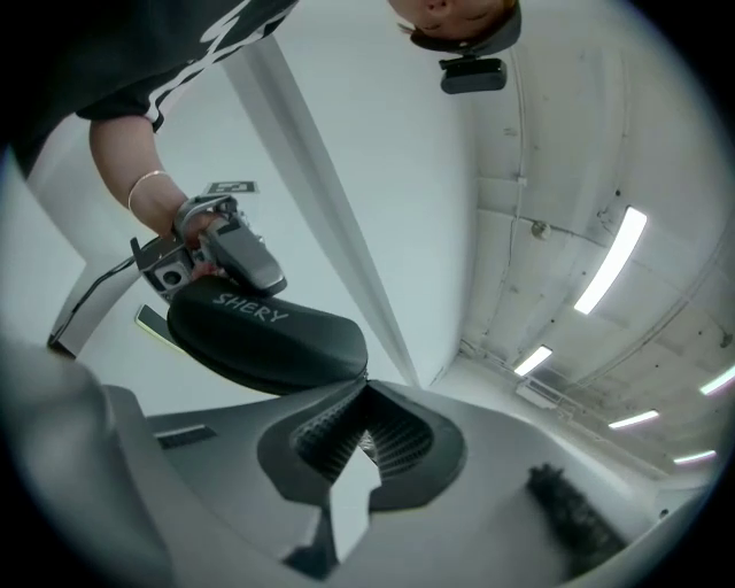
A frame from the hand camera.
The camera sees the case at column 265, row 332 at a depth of 9.4 centimetres.
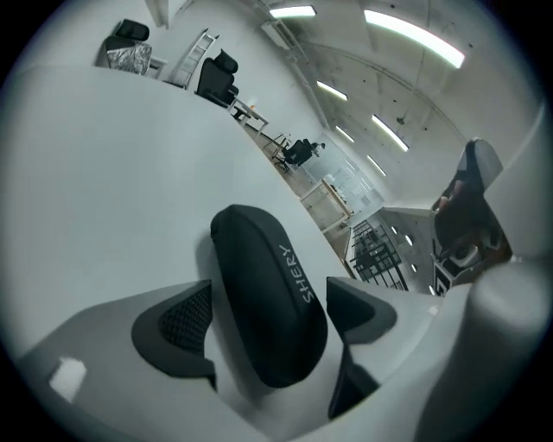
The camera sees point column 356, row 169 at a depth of 523.6 centimetres.
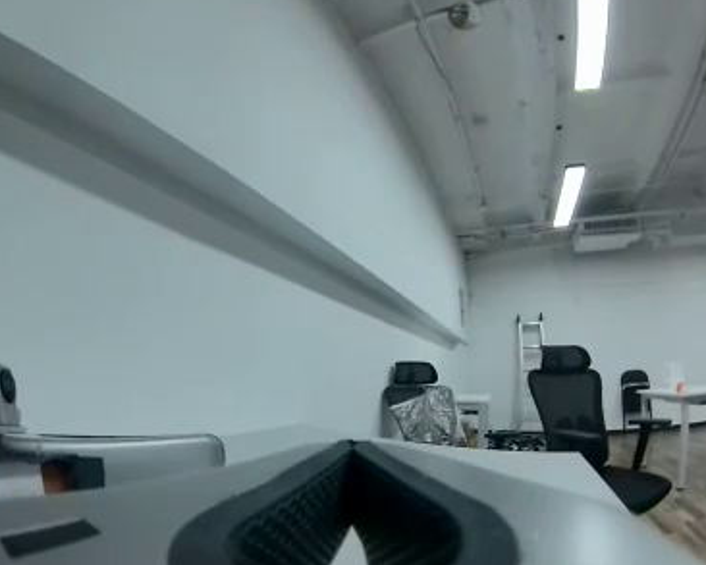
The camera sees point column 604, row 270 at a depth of 376.8 centimetres.
